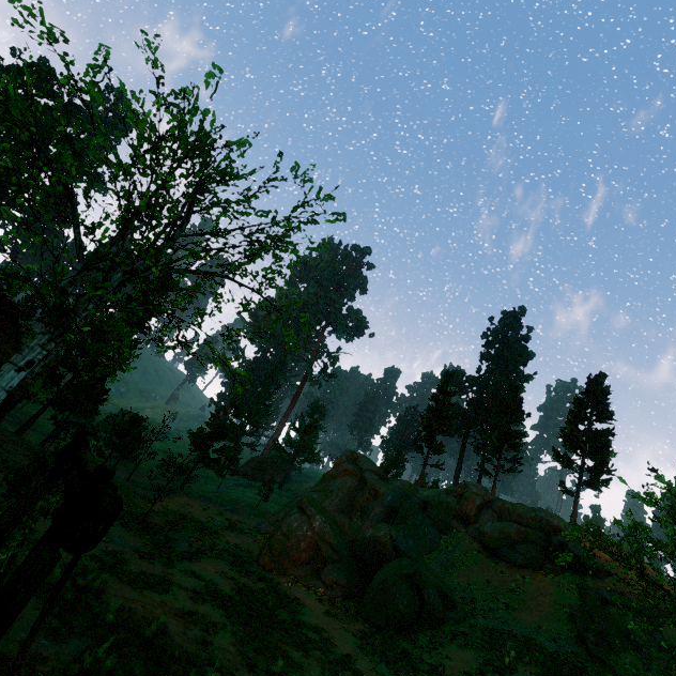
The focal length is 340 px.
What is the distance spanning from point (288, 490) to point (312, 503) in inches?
1450

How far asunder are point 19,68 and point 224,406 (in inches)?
2351

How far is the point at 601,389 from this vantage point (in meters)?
35.6

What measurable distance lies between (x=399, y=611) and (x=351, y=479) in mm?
18479

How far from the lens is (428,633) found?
18390 mm

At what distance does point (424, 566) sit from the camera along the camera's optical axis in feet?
75.8

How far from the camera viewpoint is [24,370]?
10190 millimetres

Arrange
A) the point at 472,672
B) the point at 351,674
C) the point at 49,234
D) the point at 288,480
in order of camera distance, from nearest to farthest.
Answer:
the point at 351,674 < the point at 472,672 < the point at 288,480 < the point at 49,234

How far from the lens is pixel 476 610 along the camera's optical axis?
848 inches

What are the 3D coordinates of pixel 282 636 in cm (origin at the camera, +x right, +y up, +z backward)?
(-215, -1170, -1339)

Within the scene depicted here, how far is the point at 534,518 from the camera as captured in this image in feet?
89.9

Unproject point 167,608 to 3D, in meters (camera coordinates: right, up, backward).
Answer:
(-5.62, -8.89, -11.28)

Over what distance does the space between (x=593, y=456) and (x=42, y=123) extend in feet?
310

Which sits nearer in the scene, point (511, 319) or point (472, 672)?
point (472, 672)

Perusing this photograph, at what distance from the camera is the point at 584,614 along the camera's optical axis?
69.6 feet

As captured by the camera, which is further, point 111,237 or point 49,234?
point 49,234

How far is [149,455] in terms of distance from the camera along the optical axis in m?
37.4

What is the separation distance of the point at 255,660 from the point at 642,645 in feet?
76.7

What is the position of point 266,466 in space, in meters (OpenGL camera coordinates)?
(-13.42, -24.33, -64.63)

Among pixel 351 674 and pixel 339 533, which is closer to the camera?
pixel 351 674

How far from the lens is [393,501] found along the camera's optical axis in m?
34.1

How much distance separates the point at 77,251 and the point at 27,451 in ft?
79.7

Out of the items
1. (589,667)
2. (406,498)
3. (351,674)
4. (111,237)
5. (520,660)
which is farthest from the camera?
(406,498)
